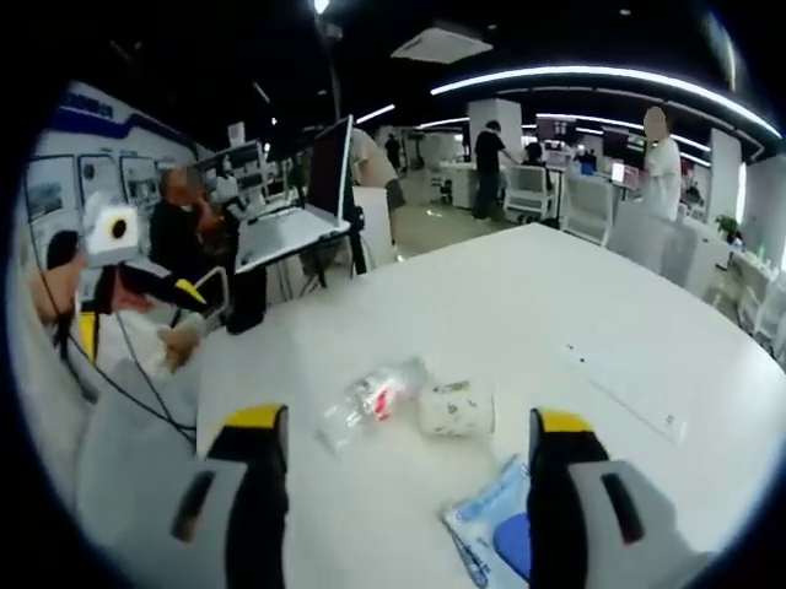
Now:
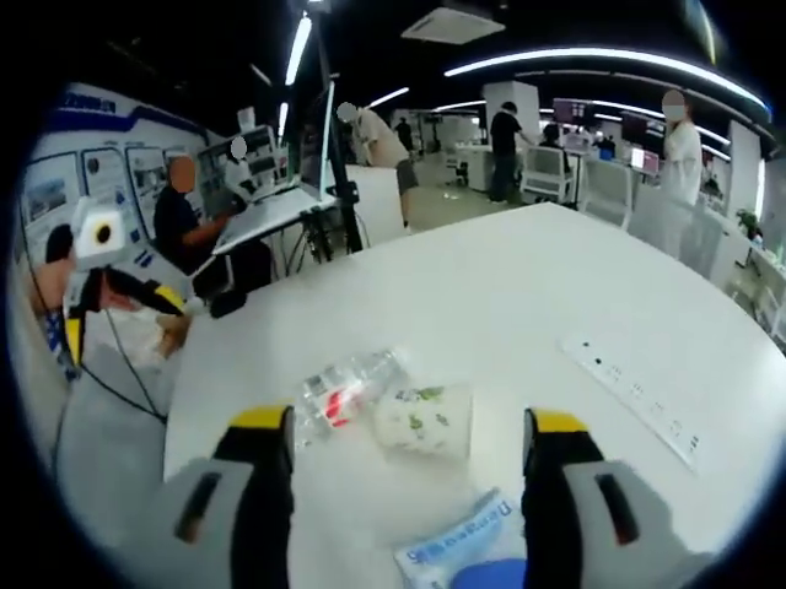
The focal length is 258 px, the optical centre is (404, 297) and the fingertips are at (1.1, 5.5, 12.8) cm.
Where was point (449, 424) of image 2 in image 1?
[478, 406]
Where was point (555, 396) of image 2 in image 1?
[560, 394]
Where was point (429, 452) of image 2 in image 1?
[460, 432]
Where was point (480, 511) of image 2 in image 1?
[506, 472]
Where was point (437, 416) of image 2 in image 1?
[468, 401]
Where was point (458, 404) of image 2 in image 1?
[483, 391]
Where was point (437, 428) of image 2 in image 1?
[469, 411]
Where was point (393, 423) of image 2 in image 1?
[434, 411]
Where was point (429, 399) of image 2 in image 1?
[460, 390]
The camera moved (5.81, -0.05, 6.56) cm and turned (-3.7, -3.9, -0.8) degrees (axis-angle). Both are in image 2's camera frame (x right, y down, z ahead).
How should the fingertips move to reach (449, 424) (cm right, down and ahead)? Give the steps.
Match in image 1: (478, 406)
Lens distortion: too large to triangulate
Estimated depth ≈ 18.2 cm
Right of the camera ≈ 3.5 cm
Down from the camera ≈ 9.9 cm
Offset = (right, down, depth) - fingertips = (3.5, 9.9, 18.2) - (1.1, 5.5, 12.8) = (2.4, 4.4, 5.4) cm
Between the fingers? no
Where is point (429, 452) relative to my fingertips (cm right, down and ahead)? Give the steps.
Match in image 1: (460, 432)
Lens distortion: too large to triangulate
Estimated depth ≈ 18.8 cm
Right of the camera ≈ 2.1 cm
Down from the camera ≈ 13.0 cm
Offset = (right, down, depth) - fingertips = (2.1, 13.0, 18.8) - (1.1, 5.5, 12.8) = (1.0, 7.5, 6.0) cm
Between the fingers? no
